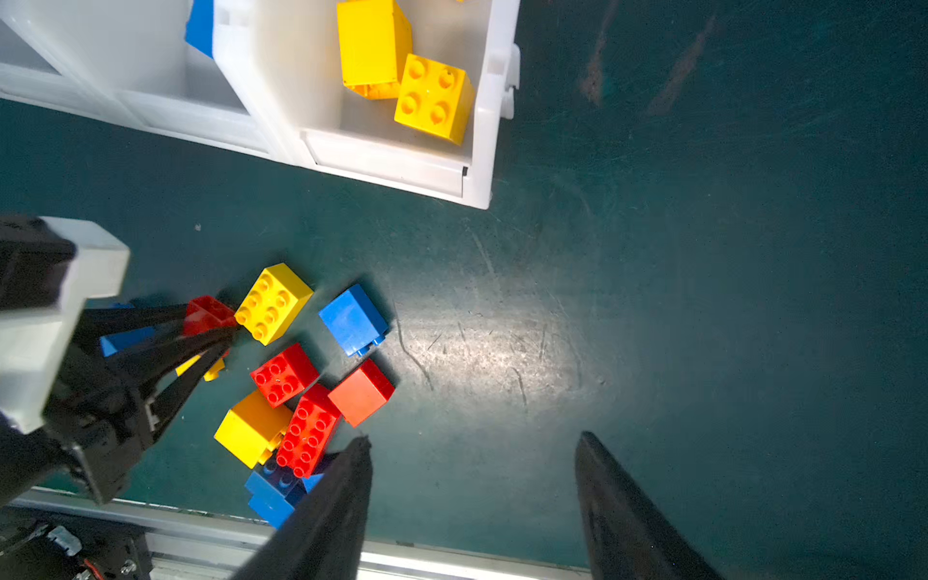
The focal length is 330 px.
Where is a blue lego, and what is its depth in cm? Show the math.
Location: (353, 319)
Edge pixels: (337, 297), (371, 345)
Size in pixels = sqrt((371 - 337)^2 + (345 - 297)^2) = 59 px
Real size ≈ 4.0 cm
Distance = focal length * real size / size in pixels = 330 * 4.0 / 59 = 22.4 cm
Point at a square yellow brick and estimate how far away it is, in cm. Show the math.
Location: (249, 433)
Edge pixels: (232, 408), (278, 446)
Size in pixels = sqrt((278 - 232)^2 + (446 - 408)^2) = 60 px
Real size ≈ 4.3 cm
Distance = focal length * real size / size in pixels = 330 * 4.3 / 60 = 23.6 cm
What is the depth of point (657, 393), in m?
0.223
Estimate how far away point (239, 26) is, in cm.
14.1
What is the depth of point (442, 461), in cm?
26.1
